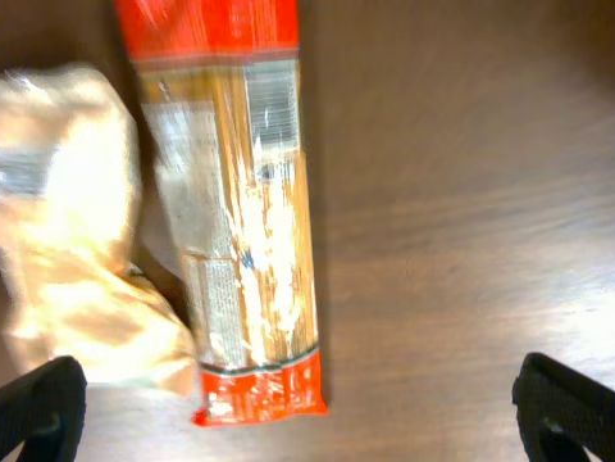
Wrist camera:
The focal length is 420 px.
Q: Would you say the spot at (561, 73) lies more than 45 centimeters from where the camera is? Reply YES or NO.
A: NO
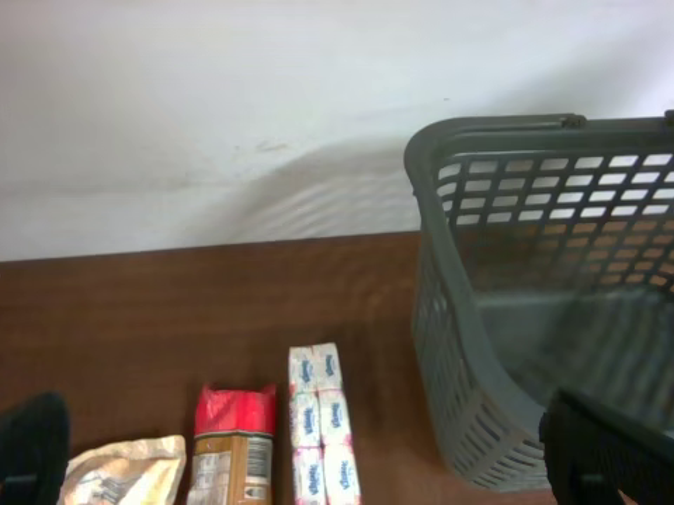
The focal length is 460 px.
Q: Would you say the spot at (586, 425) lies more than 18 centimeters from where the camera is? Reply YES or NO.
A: NO
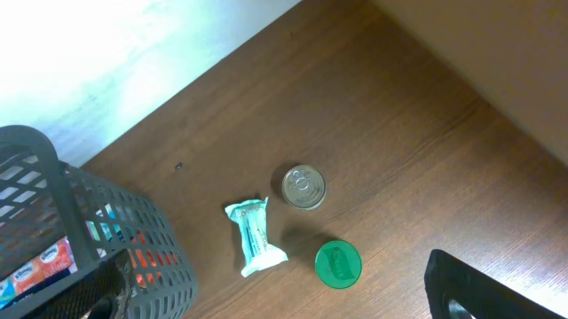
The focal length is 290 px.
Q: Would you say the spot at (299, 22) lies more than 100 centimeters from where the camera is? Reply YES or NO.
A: NO
